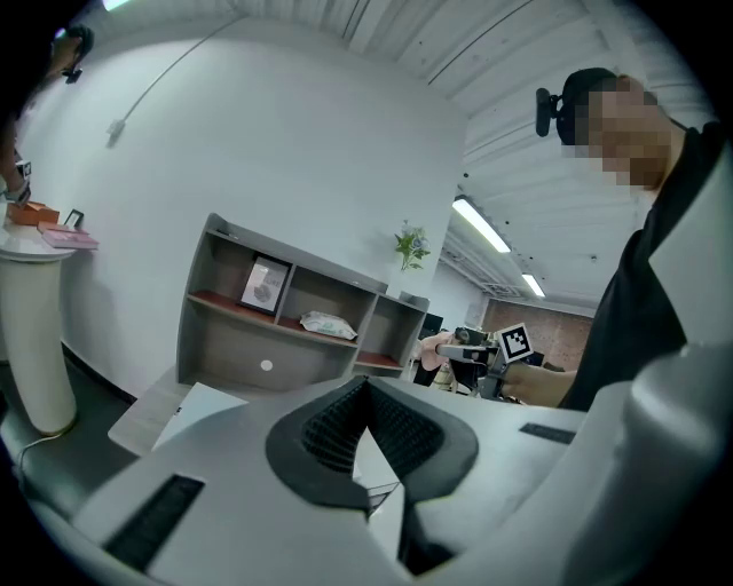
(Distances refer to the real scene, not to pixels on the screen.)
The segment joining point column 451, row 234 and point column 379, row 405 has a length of 3236 millimetres.
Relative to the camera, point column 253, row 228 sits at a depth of 561 millimetres.
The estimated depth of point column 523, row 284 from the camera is 3230 millimetres.
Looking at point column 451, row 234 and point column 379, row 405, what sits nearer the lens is point column 379, row 405.
